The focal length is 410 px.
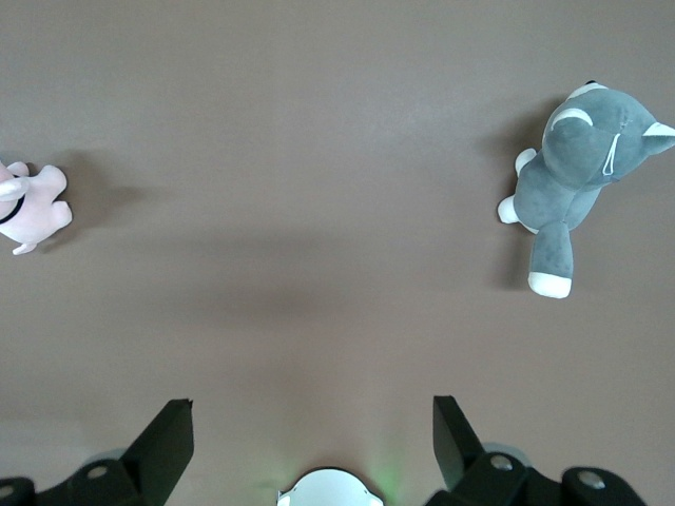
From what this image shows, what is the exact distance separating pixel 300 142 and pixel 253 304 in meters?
0.267

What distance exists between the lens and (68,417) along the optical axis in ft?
2.380

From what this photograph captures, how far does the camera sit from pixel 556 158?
489 millimetres

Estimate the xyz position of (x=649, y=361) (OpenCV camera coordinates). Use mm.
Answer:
(507, 175, 663)

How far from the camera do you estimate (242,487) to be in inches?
29.23

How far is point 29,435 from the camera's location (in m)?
0.736

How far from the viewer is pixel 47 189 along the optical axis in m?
0.598

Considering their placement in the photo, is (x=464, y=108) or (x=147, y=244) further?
(x=147, y=244)

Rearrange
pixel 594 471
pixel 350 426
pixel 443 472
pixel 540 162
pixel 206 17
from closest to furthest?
pixel 594 471 → pixel 443 472 → pixel 540 162 → pixel 206 17 → pixel 350 426

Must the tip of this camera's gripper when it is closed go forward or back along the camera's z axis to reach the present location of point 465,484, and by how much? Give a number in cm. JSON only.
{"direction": "back", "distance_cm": 6.7}

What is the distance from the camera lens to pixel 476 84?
0.584 meters

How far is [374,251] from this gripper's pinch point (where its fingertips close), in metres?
0.486

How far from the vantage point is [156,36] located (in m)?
0.585

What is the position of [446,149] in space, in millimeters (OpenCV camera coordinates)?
(158, -157, 604)

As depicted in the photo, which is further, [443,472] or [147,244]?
[147,244]

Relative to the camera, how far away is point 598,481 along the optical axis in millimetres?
93

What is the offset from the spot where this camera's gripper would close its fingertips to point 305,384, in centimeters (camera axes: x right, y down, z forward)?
(-4.8, 16.1, 53.0)

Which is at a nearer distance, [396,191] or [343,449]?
[396,191]

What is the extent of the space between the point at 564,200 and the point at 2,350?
0.923 m

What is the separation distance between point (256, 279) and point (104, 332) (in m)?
0.282

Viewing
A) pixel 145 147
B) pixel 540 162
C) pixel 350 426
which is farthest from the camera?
pixel 350 426

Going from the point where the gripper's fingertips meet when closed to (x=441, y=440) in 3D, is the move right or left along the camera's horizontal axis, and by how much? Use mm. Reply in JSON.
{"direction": "right", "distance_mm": 46}

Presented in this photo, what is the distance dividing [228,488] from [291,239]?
48.3 centimetres

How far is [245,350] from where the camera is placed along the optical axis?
0.685 m

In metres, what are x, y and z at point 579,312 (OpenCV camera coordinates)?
(0.384, 0.093, 0.650)

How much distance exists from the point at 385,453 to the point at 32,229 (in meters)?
0.671

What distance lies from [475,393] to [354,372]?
20.7cm
